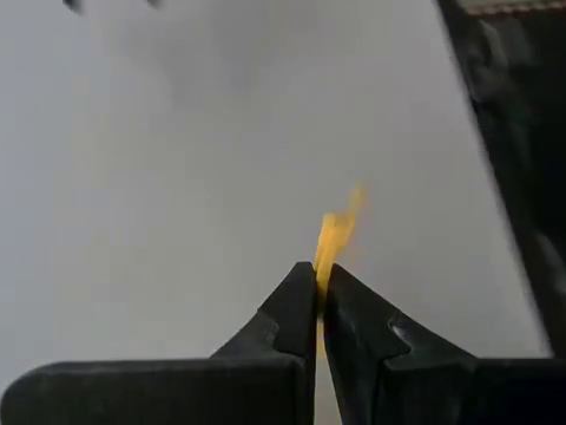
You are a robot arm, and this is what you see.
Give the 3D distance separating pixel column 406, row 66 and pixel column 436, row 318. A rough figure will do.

22cm

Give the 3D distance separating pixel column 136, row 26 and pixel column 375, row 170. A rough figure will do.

27cm

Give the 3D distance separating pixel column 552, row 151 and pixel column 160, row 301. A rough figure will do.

31cm

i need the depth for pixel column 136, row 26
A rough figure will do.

37cm

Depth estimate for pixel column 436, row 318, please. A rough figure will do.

26cm

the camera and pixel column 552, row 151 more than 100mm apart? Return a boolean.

True

